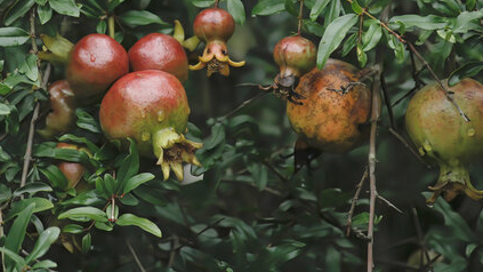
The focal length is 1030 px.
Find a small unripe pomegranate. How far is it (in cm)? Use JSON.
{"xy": [151, 118], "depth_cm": 70.1}
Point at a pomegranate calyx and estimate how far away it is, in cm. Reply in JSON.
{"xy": [455, 185], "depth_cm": 72.6}
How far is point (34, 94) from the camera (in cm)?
76.2
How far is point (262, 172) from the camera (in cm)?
86.4
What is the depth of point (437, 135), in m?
0.717
